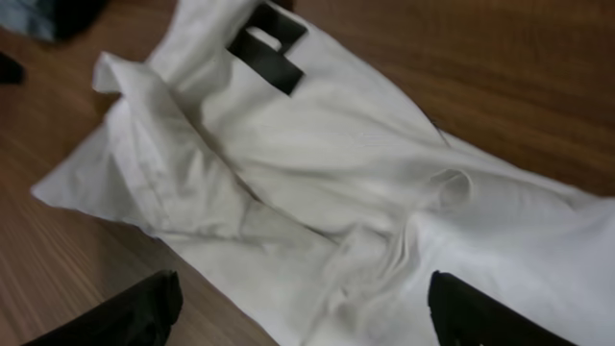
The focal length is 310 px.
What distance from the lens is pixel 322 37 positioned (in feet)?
0.788

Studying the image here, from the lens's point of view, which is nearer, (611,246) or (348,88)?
(611,246)

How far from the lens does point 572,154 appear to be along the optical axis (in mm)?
167

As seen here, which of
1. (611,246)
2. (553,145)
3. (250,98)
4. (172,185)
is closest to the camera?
(611,246)

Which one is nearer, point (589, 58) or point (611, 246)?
point (611, 246)

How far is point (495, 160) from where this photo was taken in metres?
0.181

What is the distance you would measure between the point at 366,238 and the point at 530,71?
0.459 feet

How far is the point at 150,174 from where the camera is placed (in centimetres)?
24.0

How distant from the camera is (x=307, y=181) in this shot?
0.741 feet

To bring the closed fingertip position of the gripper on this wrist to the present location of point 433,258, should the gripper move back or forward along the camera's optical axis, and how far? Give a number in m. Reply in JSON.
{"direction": "forward", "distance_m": 0.084}

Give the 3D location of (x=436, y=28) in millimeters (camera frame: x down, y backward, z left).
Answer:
(-96, -207, -88)

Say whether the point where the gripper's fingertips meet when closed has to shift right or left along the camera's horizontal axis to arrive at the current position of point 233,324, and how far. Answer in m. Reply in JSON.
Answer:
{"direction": "left", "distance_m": 0.053}

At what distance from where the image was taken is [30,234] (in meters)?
0.348

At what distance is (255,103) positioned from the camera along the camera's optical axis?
9.97 inches

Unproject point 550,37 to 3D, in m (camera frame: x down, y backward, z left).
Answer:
(-0.079, -0.180, -0.144)

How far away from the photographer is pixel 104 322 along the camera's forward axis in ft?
0.199

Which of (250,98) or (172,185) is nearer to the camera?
(172,185)

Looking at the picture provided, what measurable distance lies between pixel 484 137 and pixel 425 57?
0.217ft

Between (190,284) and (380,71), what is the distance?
0.720 feet

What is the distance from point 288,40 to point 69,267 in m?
0.310

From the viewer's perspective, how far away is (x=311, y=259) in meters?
0.215

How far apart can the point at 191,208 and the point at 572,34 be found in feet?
0.886

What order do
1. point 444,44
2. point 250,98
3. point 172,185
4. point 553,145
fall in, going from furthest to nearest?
1. point 250,98
2. point 172,185
3. point 444,44
4. point 553,145

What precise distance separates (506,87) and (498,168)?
0.164 feet

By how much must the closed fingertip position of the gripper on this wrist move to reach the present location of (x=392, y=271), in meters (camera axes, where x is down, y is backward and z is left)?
(0.026, -0.096, -0.054)

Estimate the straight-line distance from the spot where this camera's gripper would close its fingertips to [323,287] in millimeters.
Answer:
122

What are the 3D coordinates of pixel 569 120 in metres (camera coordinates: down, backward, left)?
(-0.028, -0.170, -0.146)
